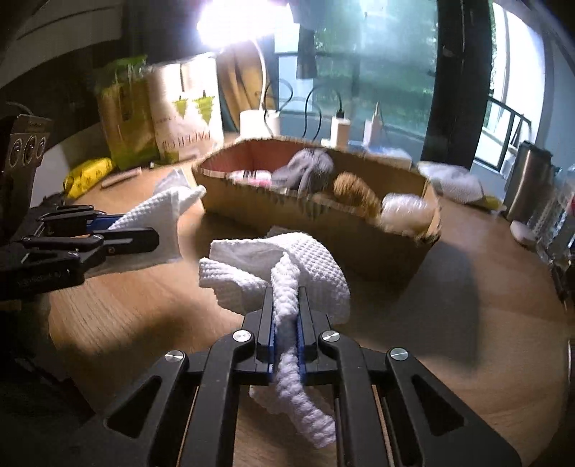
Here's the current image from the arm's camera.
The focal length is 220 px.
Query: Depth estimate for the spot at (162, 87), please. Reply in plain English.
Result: 0.298 m.
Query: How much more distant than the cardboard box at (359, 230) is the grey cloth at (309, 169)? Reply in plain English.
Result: About 0.057 m further away.
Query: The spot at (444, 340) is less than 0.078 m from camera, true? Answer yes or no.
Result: No.
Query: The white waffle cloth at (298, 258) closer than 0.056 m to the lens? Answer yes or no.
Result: No.
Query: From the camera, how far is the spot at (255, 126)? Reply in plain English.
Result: Approximately 0.433 m.
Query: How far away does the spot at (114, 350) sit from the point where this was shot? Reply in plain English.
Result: Around 0.130 m.
